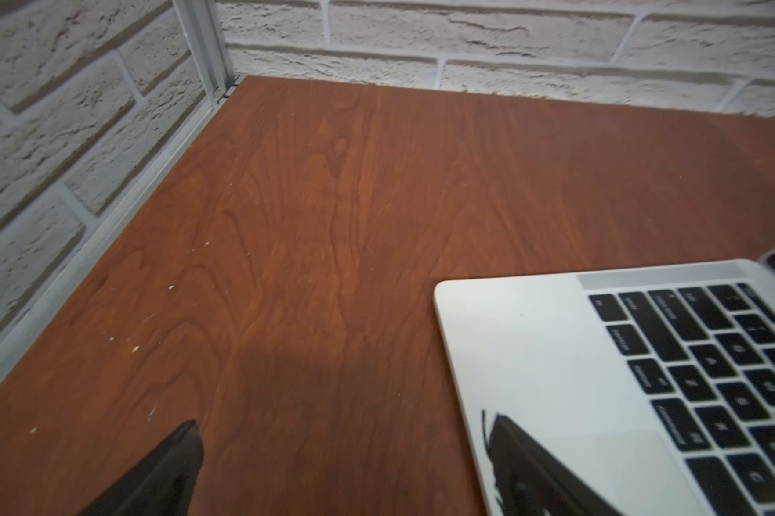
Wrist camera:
Which way is the laptop seen at (625, 363), left or right of the gripper jaws? Tell me briefly.
It's right for the laptop seen at (625, 363).

Approach-axis distance from fingertips to the laptop seen at (625, 363), please. Tell me briefly.
6 cm forward.

